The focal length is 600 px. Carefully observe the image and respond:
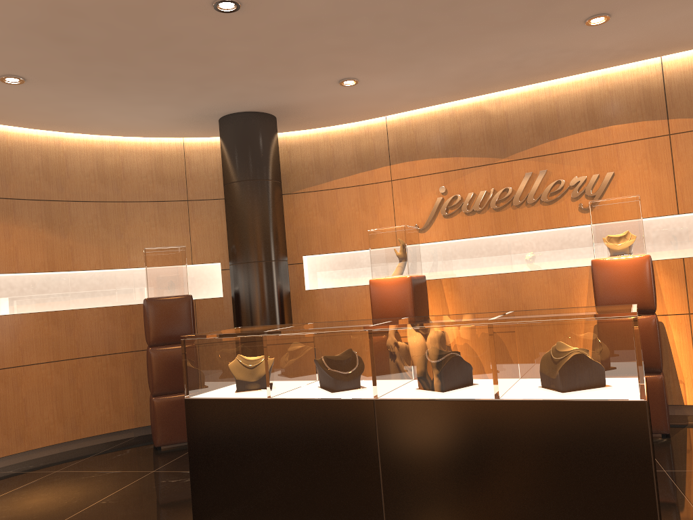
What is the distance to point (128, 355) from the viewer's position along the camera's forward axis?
21.6 ft

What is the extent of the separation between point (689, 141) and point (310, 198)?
12.8ft

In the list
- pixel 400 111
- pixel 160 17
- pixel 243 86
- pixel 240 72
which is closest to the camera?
pixel 160 17

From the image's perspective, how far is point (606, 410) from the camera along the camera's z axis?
2589 mm

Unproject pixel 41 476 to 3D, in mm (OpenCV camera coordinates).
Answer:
(-2697, 1913, 5309)

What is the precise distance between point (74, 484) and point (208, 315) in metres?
2.41

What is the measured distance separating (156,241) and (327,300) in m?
2.06

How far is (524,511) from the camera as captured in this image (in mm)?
2736

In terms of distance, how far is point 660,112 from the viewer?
5611 millimetres

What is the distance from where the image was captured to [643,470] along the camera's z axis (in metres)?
2.53

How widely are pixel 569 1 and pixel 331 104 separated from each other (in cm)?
258

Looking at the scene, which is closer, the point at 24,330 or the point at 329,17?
the point at 329,17

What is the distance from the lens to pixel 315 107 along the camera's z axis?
618 centimetres

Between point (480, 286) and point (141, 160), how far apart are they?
402 cm

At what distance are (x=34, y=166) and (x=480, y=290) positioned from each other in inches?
189

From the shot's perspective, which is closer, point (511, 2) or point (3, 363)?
point (511, 2)

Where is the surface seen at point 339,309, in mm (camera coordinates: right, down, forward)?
(-82, 569, 6964)

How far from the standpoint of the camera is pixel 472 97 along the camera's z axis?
6388mm

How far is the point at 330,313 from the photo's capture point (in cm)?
699

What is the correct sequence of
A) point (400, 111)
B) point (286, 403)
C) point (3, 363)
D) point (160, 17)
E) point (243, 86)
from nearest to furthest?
point (286, 403) < point (160, 17) < point (243, 86) < point (3, 363) < point (400, 111)

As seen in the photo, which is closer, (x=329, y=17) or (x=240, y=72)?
(x=329, y=17)

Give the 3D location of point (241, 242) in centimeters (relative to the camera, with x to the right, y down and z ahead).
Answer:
(-106, -18, 608)

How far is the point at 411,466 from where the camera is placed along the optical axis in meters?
2.98
